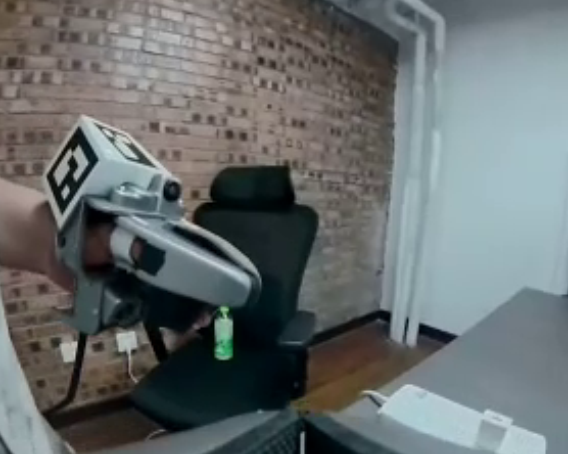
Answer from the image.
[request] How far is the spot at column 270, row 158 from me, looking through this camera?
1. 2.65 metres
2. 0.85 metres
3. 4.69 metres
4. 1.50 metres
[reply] 4
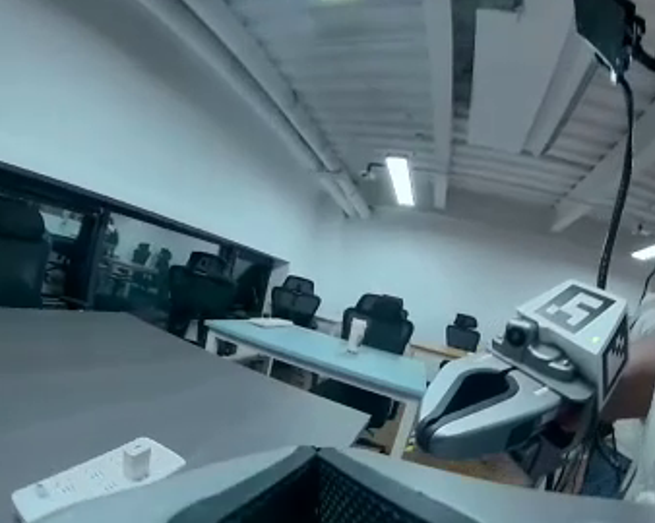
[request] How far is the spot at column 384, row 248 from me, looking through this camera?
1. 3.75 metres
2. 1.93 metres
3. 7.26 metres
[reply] 1
